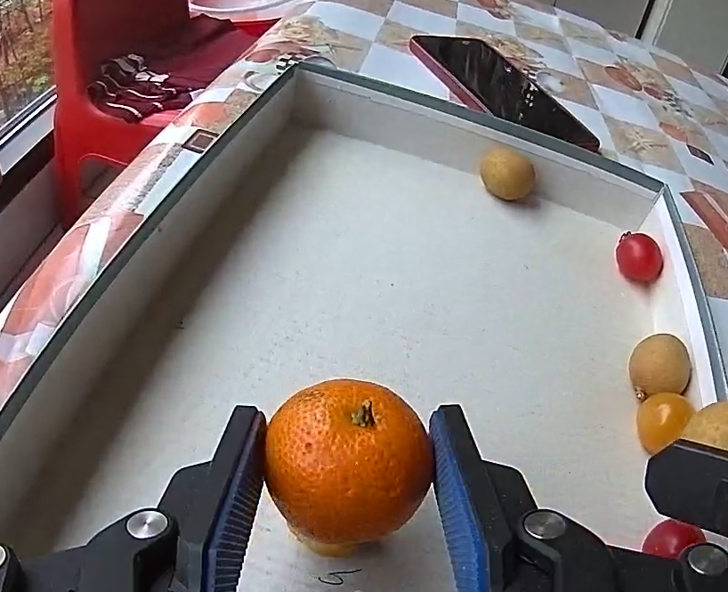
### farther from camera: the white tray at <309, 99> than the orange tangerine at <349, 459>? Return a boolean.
true

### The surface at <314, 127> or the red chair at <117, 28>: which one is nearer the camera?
The surface at <314, 127> is in front.

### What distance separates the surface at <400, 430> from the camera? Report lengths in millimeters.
Around 109 mm.

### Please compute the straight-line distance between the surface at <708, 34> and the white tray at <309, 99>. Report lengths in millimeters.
About 1618 mm.

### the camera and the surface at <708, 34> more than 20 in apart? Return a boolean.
true

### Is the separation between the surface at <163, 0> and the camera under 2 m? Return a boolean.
true

